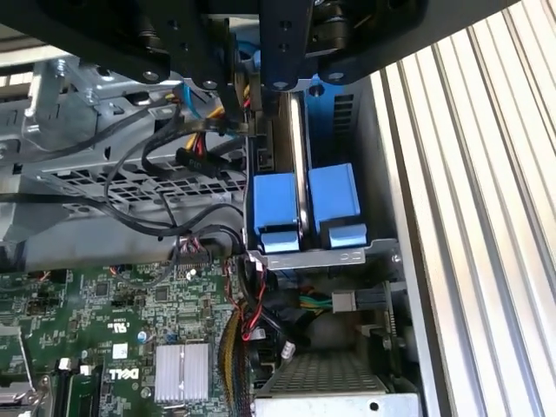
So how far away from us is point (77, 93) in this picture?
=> 24.5 cm.
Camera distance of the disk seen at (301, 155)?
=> 18.2 cm.
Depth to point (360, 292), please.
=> 16.7 cm.
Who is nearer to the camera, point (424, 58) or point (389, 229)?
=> Point (389, 229).
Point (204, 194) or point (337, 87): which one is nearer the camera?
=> Point (337, 87).
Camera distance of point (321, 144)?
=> 29.0 cm.
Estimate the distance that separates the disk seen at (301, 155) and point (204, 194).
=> 16.6 cm.
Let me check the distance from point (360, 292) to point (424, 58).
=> 31.2 cm.
